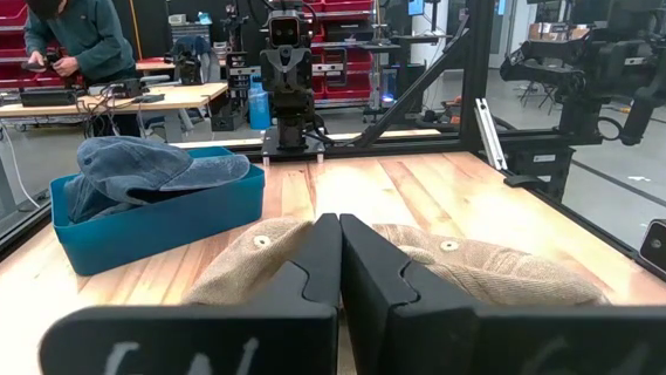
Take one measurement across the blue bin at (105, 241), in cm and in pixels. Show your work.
Physical span: about 24.6 cm
Edge pixels: (53, 226), (260, 215)
Span in pixels = sqrt((260 - 53)^2 + (226 - 215)^2) = 207 px
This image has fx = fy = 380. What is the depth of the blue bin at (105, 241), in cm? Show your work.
Distance = focal length * physical span / span in pixels = 380 * 24.6 / 207 = 45.2 cm
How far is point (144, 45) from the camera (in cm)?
507.0
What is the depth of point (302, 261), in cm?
7.5
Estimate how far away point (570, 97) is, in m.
0.78
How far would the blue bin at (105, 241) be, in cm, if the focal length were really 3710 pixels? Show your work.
Distance = focal length * physical span / span in pixels = 3710 * 24.6 / 207 = 440.9 cm
